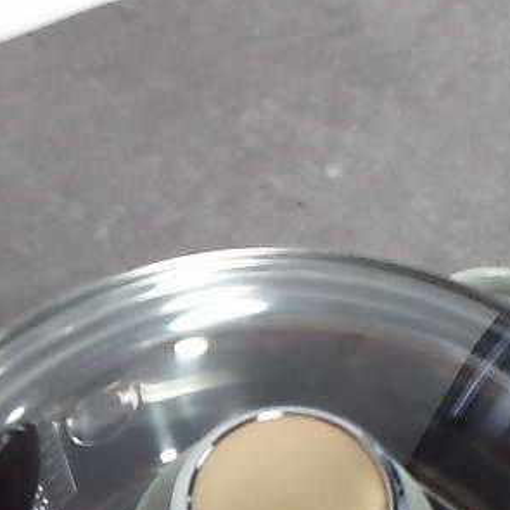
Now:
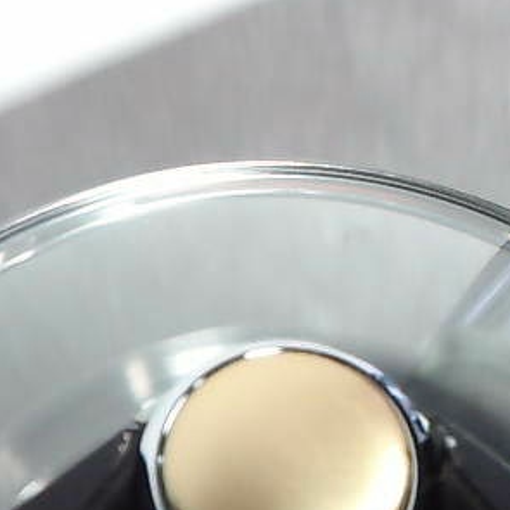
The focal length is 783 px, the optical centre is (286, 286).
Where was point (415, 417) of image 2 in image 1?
moved
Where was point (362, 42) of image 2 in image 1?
out of view
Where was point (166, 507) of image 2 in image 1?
moved
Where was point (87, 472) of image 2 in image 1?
on the gripper
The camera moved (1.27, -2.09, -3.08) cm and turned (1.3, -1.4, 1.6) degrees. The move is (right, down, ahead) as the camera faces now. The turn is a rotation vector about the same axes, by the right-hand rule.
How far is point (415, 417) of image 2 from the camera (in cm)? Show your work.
In image 1: it moved, so can't triangulate
Depth ≈ 11.4 cm
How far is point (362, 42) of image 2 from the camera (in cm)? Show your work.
In image 1: out of view, so can't triangulate
Depth ≈ 75.0 cm
